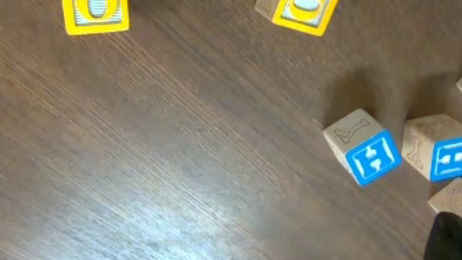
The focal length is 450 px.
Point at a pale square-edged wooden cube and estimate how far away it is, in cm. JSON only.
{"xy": [440, 144], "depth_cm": 27.7}
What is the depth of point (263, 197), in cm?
31.2
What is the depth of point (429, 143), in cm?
28.1
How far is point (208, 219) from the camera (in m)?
0.312
